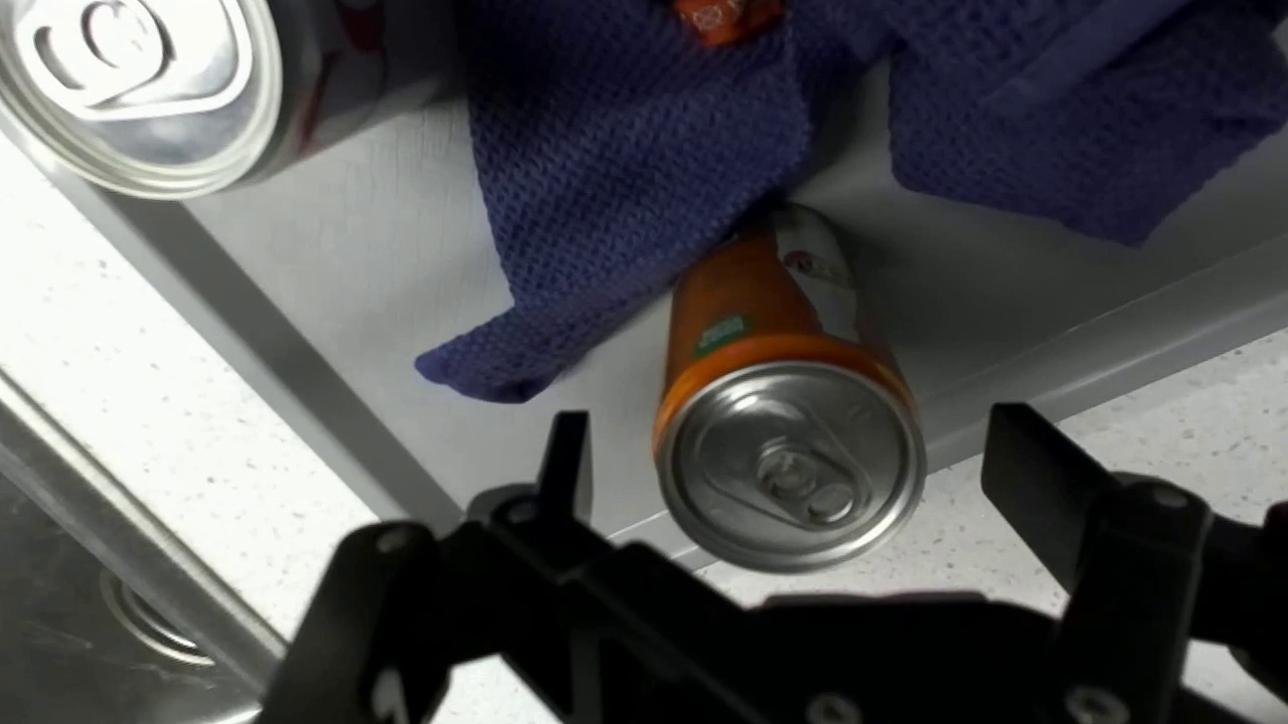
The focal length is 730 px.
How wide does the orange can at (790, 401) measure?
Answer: ~2.1 inches.
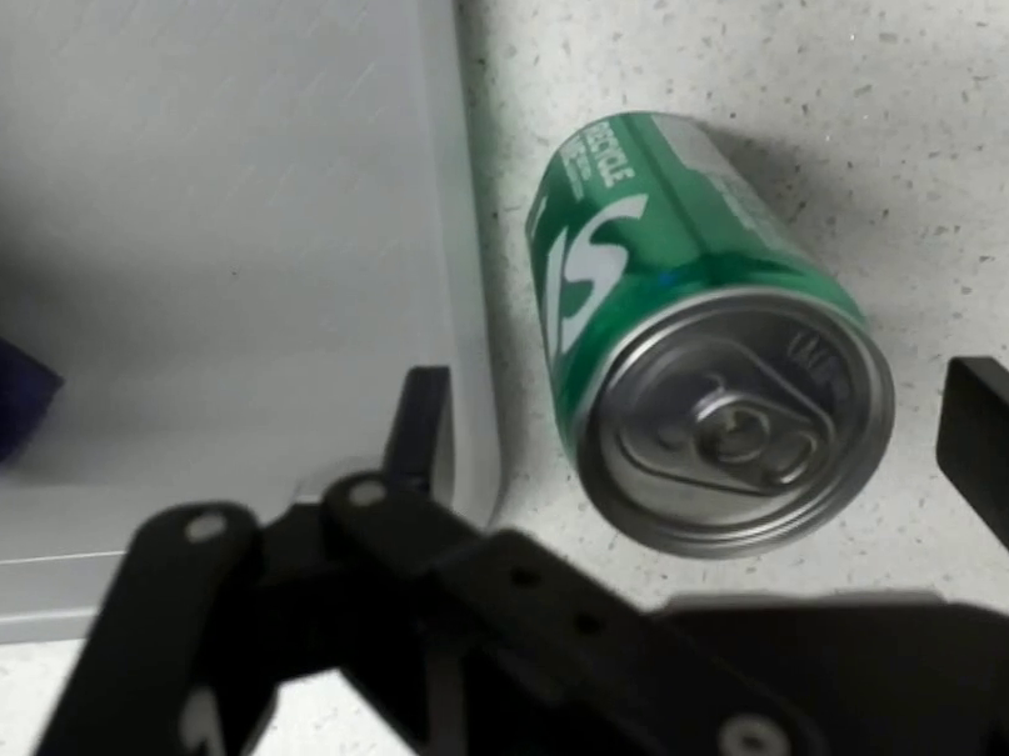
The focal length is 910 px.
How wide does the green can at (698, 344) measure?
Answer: ~1.9 inches.
